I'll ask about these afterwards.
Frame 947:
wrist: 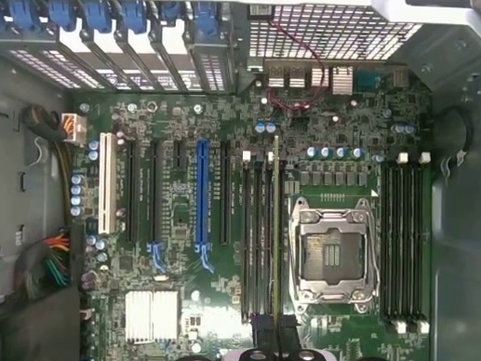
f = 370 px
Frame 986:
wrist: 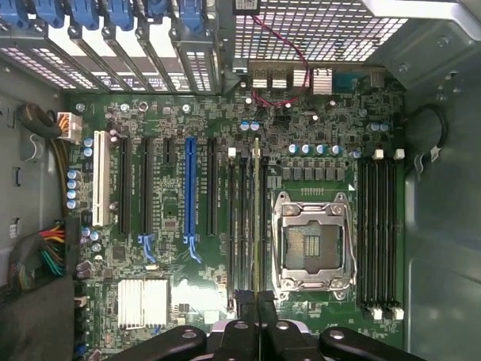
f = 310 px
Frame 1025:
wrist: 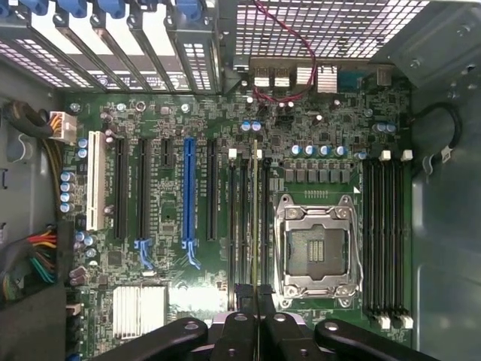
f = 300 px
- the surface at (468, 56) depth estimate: 18 cm.
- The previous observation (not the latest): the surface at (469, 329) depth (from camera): 22 cm.
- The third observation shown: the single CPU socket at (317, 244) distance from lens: 27 cm.
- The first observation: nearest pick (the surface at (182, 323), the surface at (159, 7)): The surface at (159, 7).
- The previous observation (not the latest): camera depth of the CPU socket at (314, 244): 30 cm.
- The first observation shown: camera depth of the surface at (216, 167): 33 cm.
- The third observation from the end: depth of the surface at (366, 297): 32 cm.
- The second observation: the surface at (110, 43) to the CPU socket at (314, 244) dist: 23 cm.
